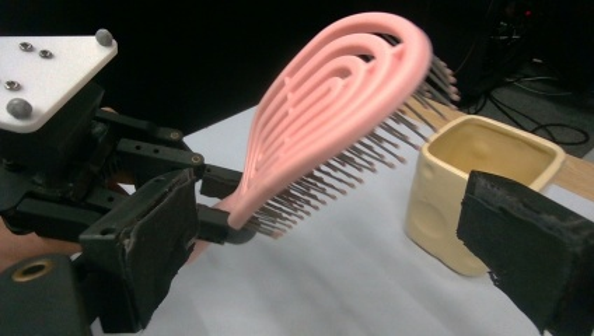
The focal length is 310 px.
Give the depth of the spot at (248, 30) relative to the camera. Round it. Tell me briefly.
=> Looks like 125 cm.
Quick one: depth of the brush at (329, 105)? Round it. Answer in a sentence.
=> It's about 11 cm away.
Is it more than 43 cm from the camera to the cup at (439, 206)?
=> No
Do you think the spot at (70, 207) or the spot at (184, 105) is closer to the camera? Answer in a sentence.
=> The spot at (70, 207) is closer to the camera.
Who is nearer to the camera, the spot at (77, 214) or the spot at (461, 163)? Answer in a sentence.
=> That's the spot at (77, 214).
Could you tell me how far apart the brush at (329, 105) and the cup at (439, 206) really are? Round it. Answer in a sentence.
=> They're about 18 cm apart.
Where along the depth axis is the spot at (156, 252), counting from the camera? Round it. Answer in a sentence.
=> It's 7 cm away.
